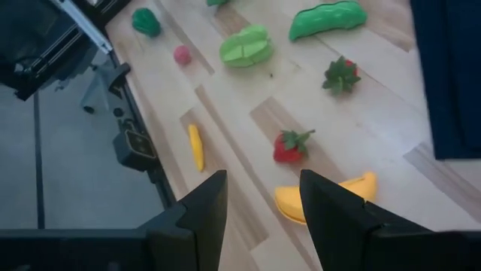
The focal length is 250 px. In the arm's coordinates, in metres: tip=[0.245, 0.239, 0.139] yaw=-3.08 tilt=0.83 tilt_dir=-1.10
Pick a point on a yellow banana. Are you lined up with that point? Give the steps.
Yellow banana: pixel (289, 201)
Where the gripper would land if it went straight down: (315, 211)
Error right in the image ~ -0.020 m
Error up in the image ~ 0.008 m
Image right, in the arm's axes = (cos(yaw), sin(yaw)) = (cos(-3.08), sin(-3.08)) = (-0.998, -0.062)
Image up, in the arm's axes = (-sin(yaw), cos(yaw)) = (0.062, -0.998)
Move = error right * image right + error up * image up = -0.020 * (-0.998, -0.062) + 0.008 * (0.062, -0.998) = (0.020, -0.007) m
Target = tip + move = (0.245, 0.239) + (0.020, -0.007) = (0.265, 0.232) m
Length of the move = sqrt(0.020**2 + (-0.007)**2) = 0.021 m
Lined up (within 0.02 m)? 0.021 >= 0.02, so no
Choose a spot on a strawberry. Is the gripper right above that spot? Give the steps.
Strawberry: pixel (291, 146)
Where the gripper would land if it went straight down: (315, 211)
Error right in the image ~ -0.012 m
Error up in the image ~ 0.061 m
Image right, in the arm's axes = (cos(yaw), sin(yaw)) = (cos(-3.08), sin(-3.08)) = (-0.998, -0.062)
Image up, in the arm's axes = (-sin(yaw), cos(yaw)) = (0.062, -0.998)
Move = error right * image right + error up * image up = -0.012 * (-0.998, -0.062) + 0.061 * (0.062, -0.998) = (0.016, -0.060) m
Target = tip + move = (0.245, 0.239) + (0.016, -0.060) = (0.261, 0.179) m
Length of the move = sqrt(0.016**2 + (-0.060)**2) = 0.062 m
Lined up (within 0.02 m)? 0.062 >= 0.02, so no
